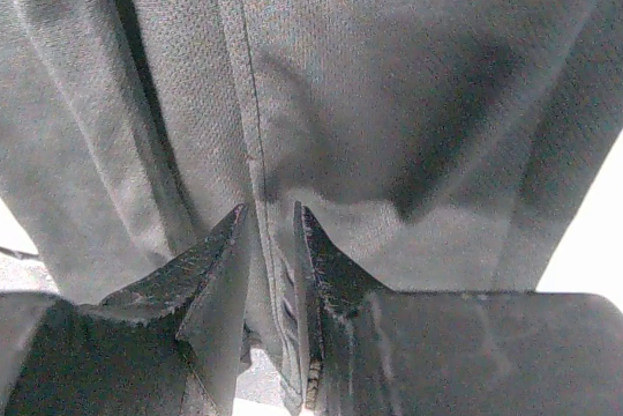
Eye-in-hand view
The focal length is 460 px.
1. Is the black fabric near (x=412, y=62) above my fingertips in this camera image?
Yes.
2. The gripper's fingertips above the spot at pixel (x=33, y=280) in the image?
Yes.
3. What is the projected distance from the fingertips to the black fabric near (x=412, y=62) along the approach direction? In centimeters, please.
Approximately 1.2 centimeters.
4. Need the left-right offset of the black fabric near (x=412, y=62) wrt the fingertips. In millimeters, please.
My estimate is 37 millimeters right.
